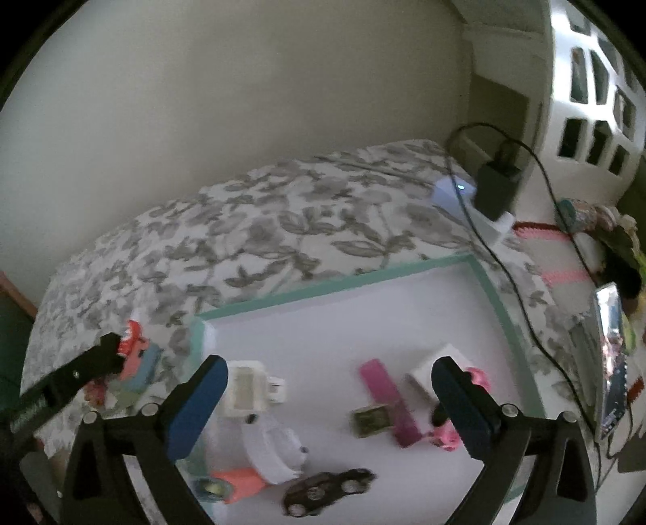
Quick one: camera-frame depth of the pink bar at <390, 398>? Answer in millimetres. around 179 millimetres
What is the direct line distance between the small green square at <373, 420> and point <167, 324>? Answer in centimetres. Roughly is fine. around 28 centimetres
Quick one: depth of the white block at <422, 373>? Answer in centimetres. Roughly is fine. around 17 centimetres
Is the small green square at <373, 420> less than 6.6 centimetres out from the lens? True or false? false
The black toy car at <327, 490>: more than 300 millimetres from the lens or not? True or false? false
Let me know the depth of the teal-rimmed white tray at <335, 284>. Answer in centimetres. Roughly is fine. around 23 centimetres
